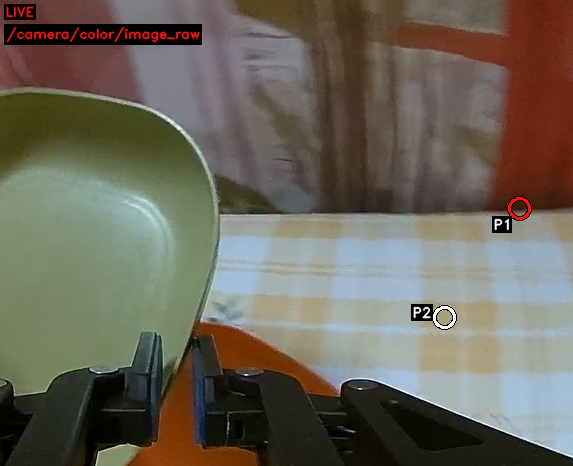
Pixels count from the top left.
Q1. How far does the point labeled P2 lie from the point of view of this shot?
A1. 31.1 cm

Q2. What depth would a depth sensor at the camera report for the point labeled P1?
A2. 40.3 cm

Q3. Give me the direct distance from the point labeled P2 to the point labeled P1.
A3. 15.1 cm

